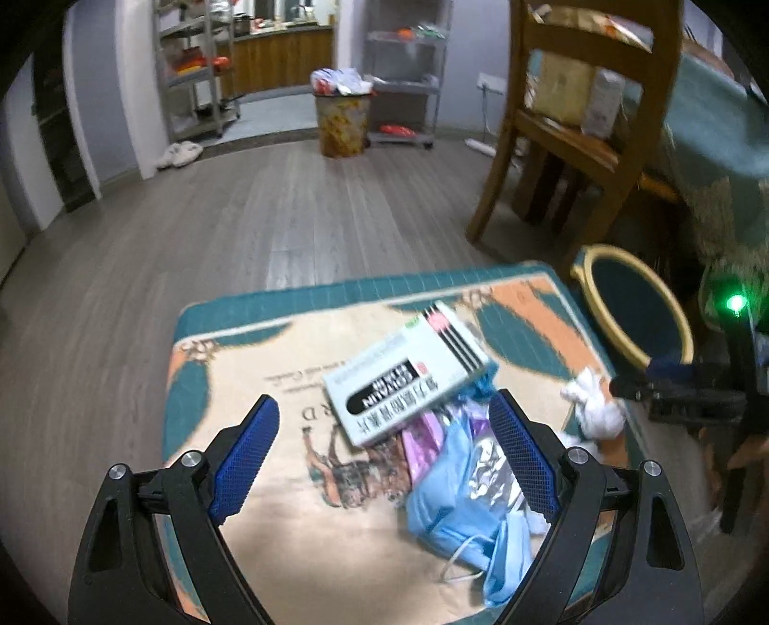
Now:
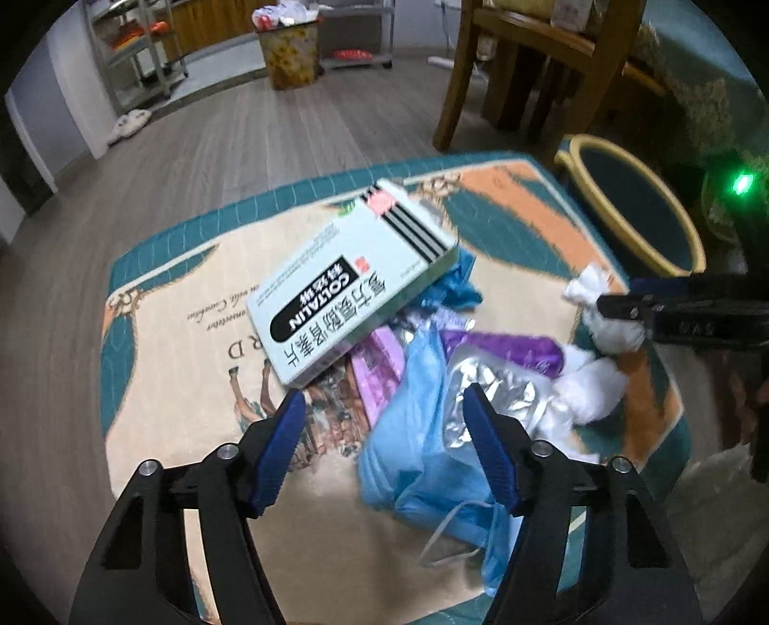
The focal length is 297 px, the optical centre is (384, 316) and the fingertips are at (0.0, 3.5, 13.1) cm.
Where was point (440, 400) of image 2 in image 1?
[468, 464]
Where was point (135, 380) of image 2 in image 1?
[208, 421]
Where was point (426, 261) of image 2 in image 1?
[467, 371]
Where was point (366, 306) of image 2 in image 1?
[423, 398]
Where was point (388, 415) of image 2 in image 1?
[434, 471]
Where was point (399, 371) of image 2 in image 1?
[439, 444]
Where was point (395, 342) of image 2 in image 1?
[437, 423]
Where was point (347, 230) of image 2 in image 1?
[413, 340]
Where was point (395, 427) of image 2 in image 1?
[439, 479]
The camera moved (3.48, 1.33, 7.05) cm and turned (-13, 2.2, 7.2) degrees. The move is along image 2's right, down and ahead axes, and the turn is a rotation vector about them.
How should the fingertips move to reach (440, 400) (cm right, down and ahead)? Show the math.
In image 1: (468, 464)
Lens distortion: too large to triangulate
Depth by eye ≈ 13.2 cm
Right of the camera ≈ 2.6 cm
Down from the camera ≈ 3.9 cm
From the fingertips = (right, down, depth) − fingertips = (2.6, 3.9, 13.2) − (0.0, 3.5, 13.1) = (2.6, 0.4, 0.1) cm
Between the fingers? maybe
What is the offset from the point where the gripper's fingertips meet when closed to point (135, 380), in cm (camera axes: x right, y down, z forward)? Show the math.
In image 1: (208, 421)
Lens distortion: too large to triangulate
Depth by eye ≈ 16.8 cm
Right of the camera ≈ -19.7 cm
Down from the camera ≈ 5.0 cm
From the fingertips = (right, down, depth) − fingertips = (-19.7, 5.0, 16.8) − (0.0, 3.5, 13.1) = (-19.7, 1.5, 3.7) cm
Between the fingers? no
